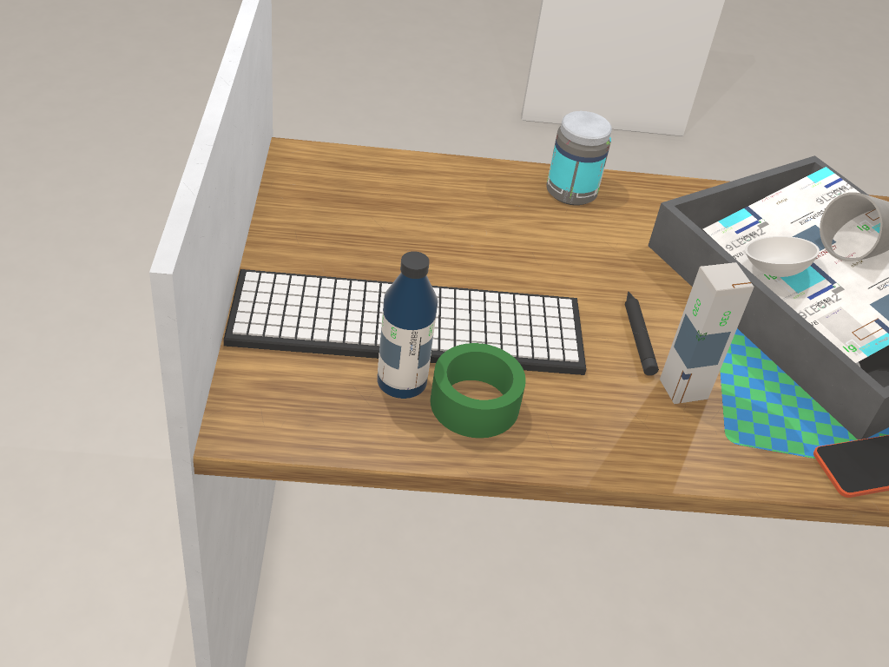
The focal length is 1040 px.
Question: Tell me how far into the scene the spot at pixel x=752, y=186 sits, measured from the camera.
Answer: 1.48 meters

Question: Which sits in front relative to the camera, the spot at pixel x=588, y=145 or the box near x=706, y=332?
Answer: the box near x=706, y=332

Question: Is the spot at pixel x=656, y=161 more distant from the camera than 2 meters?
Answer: yes

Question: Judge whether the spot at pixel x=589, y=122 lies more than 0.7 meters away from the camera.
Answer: yes

